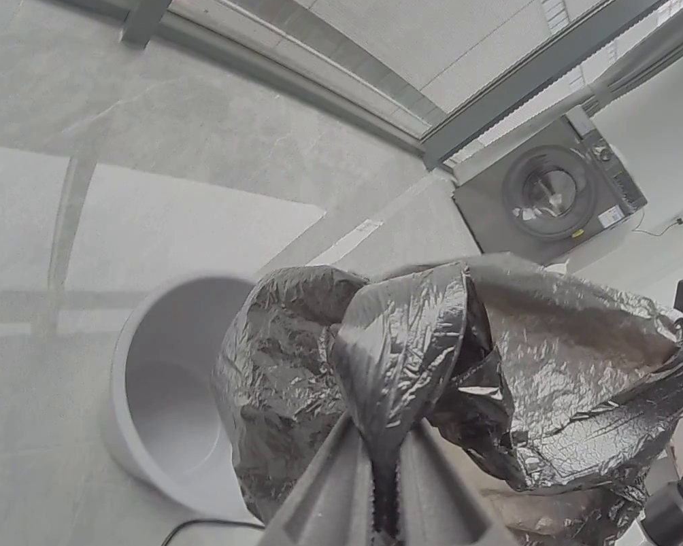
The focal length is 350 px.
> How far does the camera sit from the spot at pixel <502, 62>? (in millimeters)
1351 mm.
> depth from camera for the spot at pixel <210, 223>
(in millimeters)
668 mm.
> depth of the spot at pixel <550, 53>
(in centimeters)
129.2 cm.
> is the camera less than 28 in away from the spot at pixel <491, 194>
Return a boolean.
False
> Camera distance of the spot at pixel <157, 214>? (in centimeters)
59.2 cm.
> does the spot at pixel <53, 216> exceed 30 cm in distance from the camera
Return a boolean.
True
